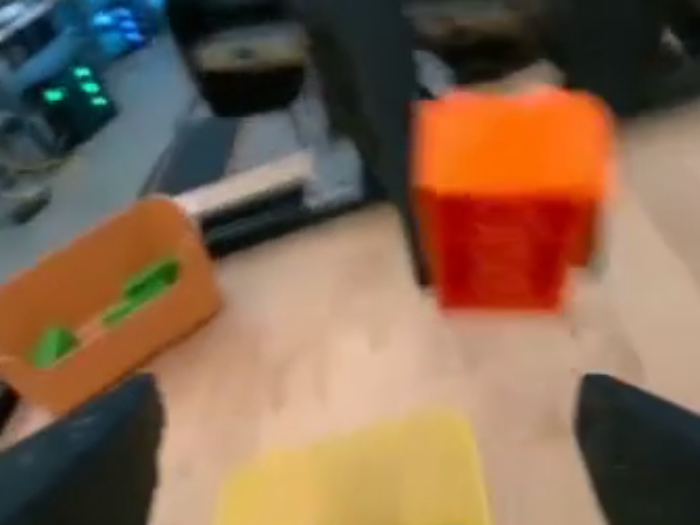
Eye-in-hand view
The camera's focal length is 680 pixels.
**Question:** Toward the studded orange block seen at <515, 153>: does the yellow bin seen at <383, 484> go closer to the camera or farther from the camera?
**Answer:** closer

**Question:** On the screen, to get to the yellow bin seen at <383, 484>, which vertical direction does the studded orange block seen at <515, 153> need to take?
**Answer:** down

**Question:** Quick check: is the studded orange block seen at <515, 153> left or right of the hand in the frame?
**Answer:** right

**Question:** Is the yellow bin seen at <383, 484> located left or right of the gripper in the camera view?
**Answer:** right

